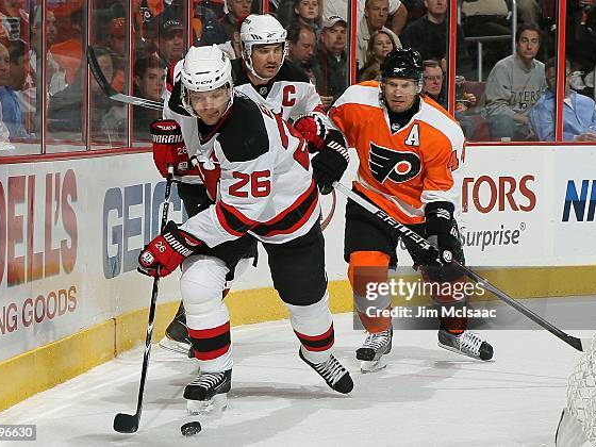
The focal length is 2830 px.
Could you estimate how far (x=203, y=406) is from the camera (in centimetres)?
810

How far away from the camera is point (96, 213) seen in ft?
31.9

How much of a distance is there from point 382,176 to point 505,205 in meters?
3.33

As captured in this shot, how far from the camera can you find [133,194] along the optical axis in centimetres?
1045

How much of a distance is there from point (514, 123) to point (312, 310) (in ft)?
17.0

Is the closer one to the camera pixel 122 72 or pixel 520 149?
pixel 122 72

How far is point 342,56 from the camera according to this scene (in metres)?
12.9

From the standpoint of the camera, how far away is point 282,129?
8.02 metres

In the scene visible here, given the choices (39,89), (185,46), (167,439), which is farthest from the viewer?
(185,46)

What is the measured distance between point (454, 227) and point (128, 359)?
127 centimetres

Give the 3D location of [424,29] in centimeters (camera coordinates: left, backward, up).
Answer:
(-58, -1313, 90)

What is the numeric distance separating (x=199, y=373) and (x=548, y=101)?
5122 mm

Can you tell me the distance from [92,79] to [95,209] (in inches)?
23.3

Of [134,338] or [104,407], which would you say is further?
[134,338]

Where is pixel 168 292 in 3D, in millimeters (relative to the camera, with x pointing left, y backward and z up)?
(502, -10992, -267)

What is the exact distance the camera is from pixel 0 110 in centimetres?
841

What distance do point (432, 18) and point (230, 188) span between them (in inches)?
221

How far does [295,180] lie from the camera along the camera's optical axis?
8133mm

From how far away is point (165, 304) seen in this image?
10.9 m

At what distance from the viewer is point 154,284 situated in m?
8.30

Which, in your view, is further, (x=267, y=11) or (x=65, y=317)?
(x=267, y=11)

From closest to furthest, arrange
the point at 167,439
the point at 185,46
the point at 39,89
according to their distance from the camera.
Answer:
the point at 167,439 < the point at 39,89 < the point at 185,46

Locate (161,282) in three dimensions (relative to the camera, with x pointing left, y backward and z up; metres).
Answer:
(0.52, -10.84, -0.23)
